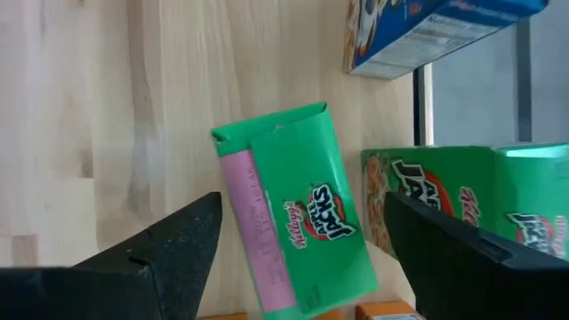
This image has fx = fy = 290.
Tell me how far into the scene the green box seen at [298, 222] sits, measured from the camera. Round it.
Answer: approx. 10 cm
